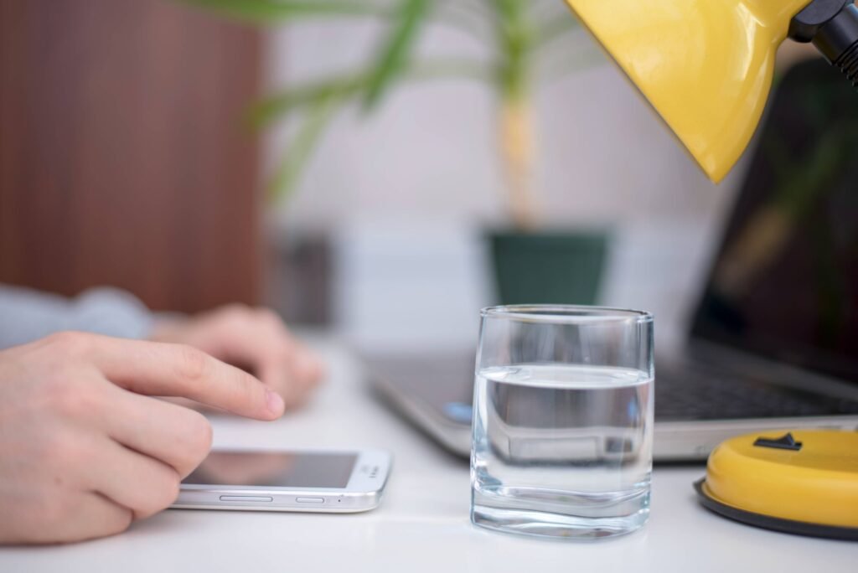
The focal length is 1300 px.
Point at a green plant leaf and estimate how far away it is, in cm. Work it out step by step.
Position in the image: (359, 87)
Opposite edges: (247, 111), (488, 64)
Apparent span = sqrt((488 - 247)^2 + (111 - 64)^2) = 246 px
Actual span ≈ 20.3 cm
Distance = focal length * actual span / apparent span = 1300 * 20.3 / 246 = 107.3 cm
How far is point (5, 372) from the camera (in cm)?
54.1
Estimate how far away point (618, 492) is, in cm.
55.0
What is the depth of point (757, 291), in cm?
90.5
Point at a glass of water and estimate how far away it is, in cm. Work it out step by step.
Position in the image: (562, 420)
Opposite edges: (557, 537), (569, 307)
Apparent span = sqrt((569 - 557)^2 + (537 - 307)^2) = 230 px
Actual span ≈ 9.8 cm
Distance = focal length * actual span / apparent span = 1300 * 9.8 / 230 = 55.4 cm
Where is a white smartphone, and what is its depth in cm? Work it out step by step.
Position in the image: (287, 481)
Opposite edges: (183, 485), (389, 474)
Apparent span = sqrt((389 - 183)^2 + (485 - 474)^2) = 206 px
Actual span ≈ 9.5 cm
Distance = focal length * actual span / apparent span = 1300 * 9.5 / 206 = 60.0 cm
